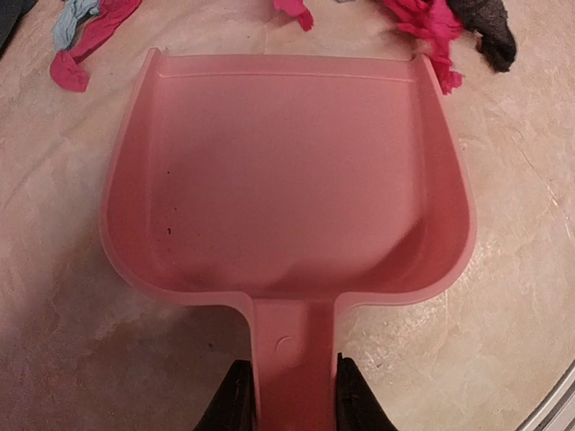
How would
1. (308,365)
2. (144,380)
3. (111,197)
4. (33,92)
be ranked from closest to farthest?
(308,365), (111,197), (144,380), (33,92)

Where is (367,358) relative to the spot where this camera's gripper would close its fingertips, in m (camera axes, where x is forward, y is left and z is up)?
(0.036, -0.034, -0.013)

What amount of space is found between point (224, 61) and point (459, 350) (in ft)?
0.617

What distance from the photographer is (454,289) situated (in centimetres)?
13.3

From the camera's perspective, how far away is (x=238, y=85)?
14.9 centimetres

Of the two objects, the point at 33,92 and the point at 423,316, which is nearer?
the point at 423,316

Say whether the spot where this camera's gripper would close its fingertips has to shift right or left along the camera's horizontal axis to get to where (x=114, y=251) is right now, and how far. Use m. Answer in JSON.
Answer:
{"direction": "left", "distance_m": 0.061}

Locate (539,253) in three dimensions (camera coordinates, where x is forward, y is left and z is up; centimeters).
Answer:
(13.3, -13.5, -2.0)

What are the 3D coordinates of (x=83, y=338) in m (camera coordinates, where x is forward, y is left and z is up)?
(0.134, 0.108, -0.064)

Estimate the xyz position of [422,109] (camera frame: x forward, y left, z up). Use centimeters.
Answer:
(14.4, -6.8, 5.4)

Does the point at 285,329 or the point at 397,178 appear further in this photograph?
the point at 397,178

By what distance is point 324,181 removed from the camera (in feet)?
0.458

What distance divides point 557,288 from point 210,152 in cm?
20.0

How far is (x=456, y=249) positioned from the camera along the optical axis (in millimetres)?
105

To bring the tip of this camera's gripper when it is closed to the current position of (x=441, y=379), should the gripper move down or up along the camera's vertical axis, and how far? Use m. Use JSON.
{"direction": "down", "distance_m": 0.028}

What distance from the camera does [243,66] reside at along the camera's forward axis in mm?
151

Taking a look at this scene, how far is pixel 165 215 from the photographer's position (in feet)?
0.450

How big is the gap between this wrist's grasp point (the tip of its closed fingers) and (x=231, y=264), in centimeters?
5.5

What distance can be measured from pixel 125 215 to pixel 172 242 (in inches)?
0.99

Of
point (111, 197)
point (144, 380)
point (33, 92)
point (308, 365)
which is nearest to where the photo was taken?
point (308, 365)

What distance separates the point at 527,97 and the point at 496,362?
0.505 feet

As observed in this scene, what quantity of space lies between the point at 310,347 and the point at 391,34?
0.539 ft

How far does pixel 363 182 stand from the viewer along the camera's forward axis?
0.458 ft

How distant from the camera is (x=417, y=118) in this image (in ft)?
0.480

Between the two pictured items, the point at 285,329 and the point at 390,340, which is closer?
the point at 285,329

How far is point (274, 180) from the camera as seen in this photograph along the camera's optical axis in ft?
0.459
